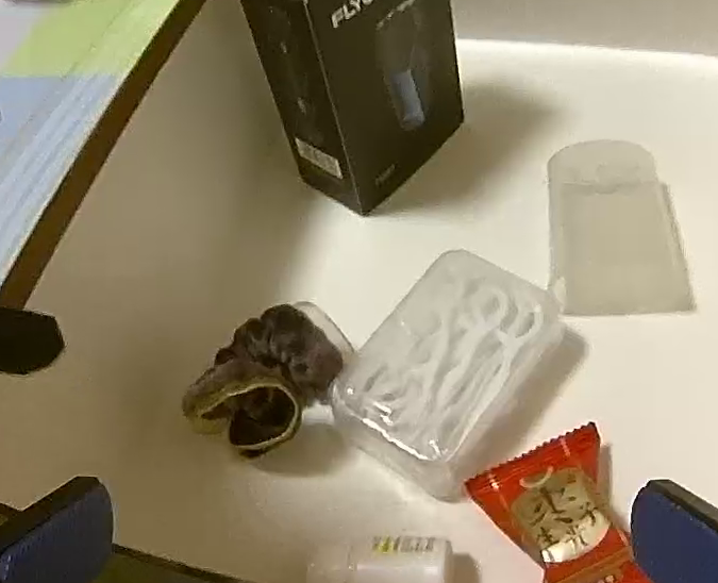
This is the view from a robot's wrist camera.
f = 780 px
Going straight from the surface at 187,92 to the surface at 305,547 covers 18.7 centimeters.
Measured in 3D, the distance from the surface at 540,29 to the surface at 361,31 is 15.1 centimeters.
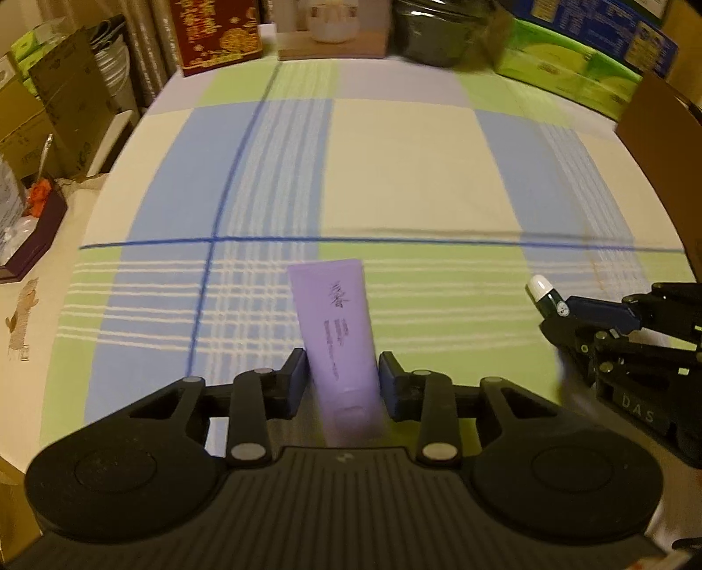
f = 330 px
Going straight from the surface at 400,240 to the surface at 407,183 covers 5.0 centimeters.
Measured in 3D, the distance from the surface at 239,149 to the surface at 530,169 is 24.9 centimeters.
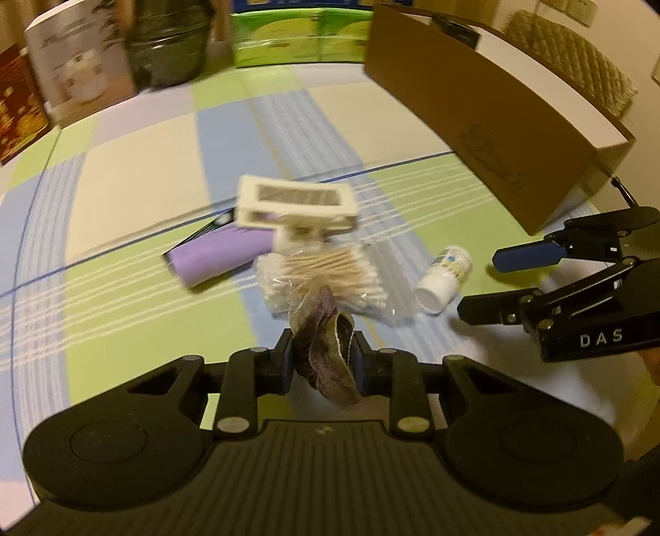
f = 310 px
Going straight from the surface at 582,214 to the surface at 137,394 covers 44.0 centimeters.
Measured in 3D, the distance from the surface at 309,43 to the surface at 336,352 is 43.4 centimeters.
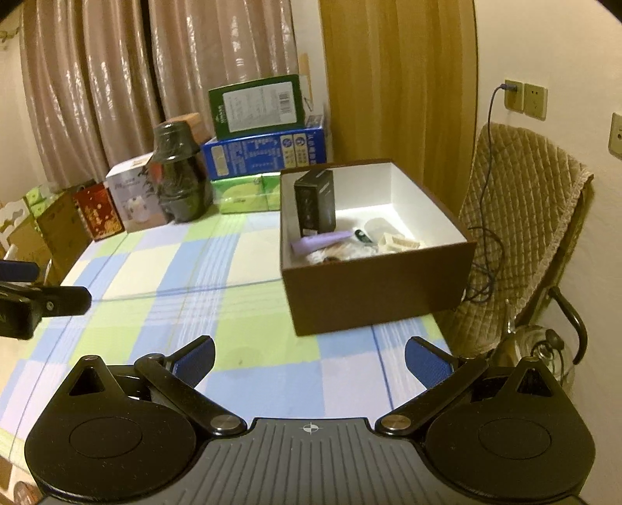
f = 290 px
Going straight from the surface at 372,349 to the surface at 428,230 covers 25.2 centimeters.
Measured in 3D, the distance from the surface at 171,86 to the surface at 409,469 is 164.5 centimeters.
